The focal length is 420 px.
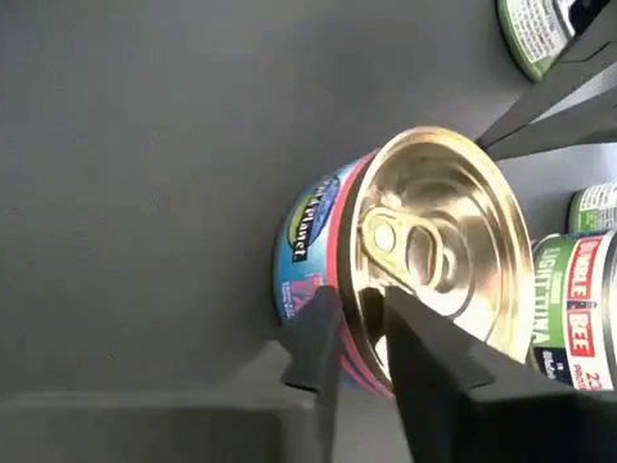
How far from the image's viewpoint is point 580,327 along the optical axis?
0.460 ft

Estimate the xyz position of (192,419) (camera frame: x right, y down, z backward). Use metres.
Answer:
(-0.010, 0.016, -0.035)

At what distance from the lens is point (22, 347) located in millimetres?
96

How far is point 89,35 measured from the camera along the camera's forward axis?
11.4cm

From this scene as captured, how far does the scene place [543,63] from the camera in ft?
0.824

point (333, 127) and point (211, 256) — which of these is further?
point (333, 127)

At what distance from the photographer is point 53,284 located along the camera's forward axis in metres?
0.101

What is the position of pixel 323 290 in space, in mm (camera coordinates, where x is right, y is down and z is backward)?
(4, 14, -100)

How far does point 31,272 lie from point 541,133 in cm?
15.6

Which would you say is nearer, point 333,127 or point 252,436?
point 252,436

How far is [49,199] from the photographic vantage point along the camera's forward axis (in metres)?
0.103

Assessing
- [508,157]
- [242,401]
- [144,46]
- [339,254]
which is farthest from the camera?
[508,157]

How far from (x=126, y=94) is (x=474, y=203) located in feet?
0.356

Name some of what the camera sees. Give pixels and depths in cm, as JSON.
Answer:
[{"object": "gold-topped pull-tab tin", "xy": [423, 257], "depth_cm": 12.4}]

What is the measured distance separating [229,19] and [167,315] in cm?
9.8

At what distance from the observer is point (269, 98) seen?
145 mm

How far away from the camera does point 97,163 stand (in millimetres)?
111

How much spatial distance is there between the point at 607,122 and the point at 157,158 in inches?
5.55
